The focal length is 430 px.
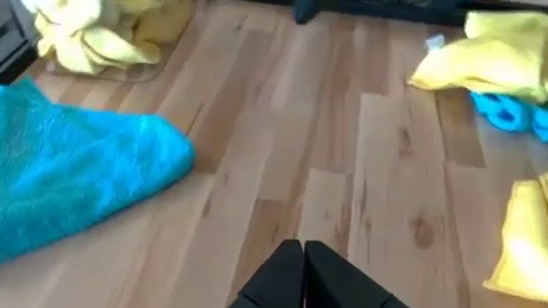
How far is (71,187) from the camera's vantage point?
1.232 ft

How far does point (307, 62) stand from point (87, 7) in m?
0.268

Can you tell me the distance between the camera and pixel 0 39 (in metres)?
2.234

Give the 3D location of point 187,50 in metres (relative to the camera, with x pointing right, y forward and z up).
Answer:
(-0.115, 0.580, 0.137)

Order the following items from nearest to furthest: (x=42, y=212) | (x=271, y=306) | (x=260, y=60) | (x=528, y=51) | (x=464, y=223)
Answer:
1. (x=271, y=306)
2. (x=42, y=212)
3. (x=464, y=223)
4. (x=528, y=51)
5. (x=260, y=60)

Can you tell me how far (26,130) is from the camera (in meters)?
0.439

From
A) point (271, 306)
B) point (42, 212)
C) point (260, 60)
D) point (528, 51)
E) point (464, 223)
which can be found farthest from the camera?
point (260, 60)

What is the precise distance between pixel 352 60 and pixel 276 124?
172 millimetres

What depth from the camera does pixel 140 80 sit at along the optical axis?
0.524m

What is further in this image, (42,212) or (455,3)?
(455,3)

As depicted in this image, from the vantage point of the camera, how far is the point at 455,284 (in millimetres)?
342

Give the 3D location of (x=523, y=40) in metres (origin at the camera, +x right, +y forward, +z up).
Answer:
(0.282, 0.500, 0.128)

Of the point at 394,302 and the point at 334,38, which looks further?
the point at 334,38

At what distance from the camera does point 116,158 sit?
1.345 feet

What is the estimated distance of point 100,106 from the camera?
48.4cm

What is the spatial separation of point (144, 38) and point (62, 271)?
303 millimetres

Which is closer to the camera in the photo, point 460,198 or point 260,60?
point 460,198

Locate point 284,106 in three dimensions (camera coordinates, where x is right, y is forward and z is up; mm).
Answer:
(12, 502, 54)

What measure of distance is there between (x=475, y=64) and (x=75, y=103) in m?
0.457

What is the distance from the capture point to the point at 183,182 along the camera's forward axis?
0.408 m

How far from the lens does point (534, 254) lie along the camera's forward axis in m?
0.329

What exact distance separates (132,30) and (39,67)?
13.1cm

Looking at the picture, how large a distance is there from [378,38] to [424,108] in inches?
6.38
